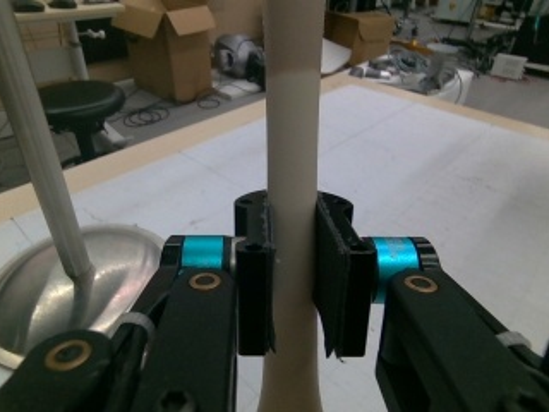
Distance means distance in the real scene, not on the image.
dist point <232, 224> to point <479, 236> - 24 cm
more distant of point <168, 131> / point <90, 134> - point <168, 131>
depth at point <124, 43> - 248 cm
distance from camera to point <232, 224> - 36 cm
